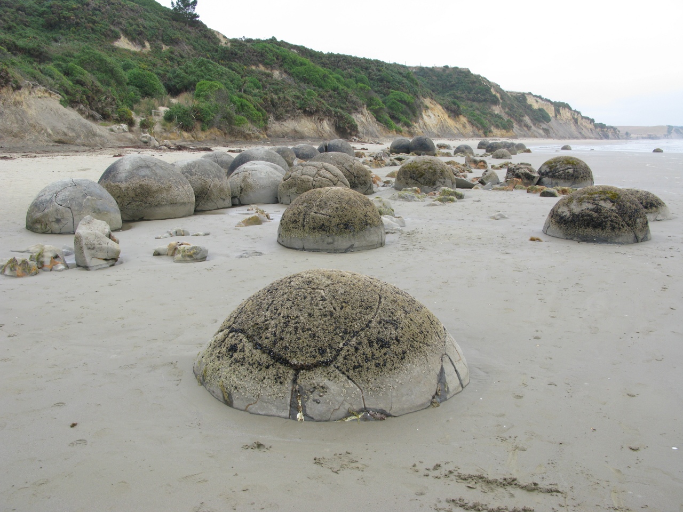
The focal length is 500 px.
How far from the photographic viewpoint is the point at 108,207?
7.79m

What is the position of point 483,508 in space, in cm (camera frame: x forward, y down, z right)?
(216, 108, 61)

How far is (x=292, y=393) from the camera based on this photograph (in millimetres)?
2758

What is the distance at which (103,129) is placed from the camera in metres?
20.1

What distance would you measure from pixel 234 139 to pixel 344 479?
25467 mm

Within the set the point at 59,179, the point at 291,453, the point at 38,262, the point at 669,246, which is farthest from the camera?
the point at 59,179

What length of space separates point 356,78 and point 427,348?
168 feet

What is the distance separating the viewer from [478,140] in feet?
172

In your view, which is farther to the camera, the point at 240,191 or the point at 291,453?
the point at 240,191

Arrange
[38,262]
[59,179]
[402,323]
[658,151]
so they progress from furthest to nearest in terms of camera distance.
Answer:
1. [658,151]
2. [59,179]
3. [38,262]
4. [402,323]

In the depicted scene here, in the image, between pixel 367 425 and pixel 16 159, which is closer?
pixel 367 425

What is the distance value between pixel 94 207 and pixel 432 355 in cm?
640

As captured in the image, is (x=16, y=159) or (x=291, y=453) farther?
(x=16, y=159)

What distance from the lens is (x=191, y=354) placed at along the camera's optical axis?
3.60m

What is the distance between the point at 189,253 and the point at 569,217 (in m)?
5.25

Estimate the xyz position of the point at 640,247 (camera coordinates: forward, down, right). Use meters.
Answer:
(6.75, -0.11, 4.00)

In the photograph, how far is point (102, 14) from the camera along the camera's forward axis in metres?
34.0

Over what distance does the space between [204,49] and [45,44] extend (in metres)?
14.7

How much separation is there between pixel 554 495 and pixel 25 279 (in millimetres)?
5308

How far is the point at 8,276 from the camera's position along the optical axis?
5.36 meters

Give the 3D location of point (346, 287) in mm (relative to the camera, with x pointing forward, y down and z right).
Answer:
(3078, 194, 28)

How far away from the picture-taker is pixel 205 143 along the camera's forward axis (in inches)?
941

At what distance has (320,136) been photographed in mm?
33625
